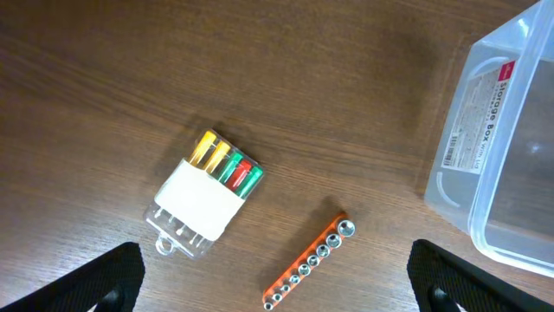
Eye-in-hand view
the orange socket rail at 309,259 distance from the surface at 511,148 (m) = 0.22
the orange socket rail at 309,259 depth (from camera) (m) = 0.27
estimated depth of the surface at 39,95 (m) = 0.29
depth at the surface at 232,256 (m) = 0.29
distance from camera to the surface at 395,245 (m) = 0.28
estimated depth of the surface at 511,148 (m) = 0.27
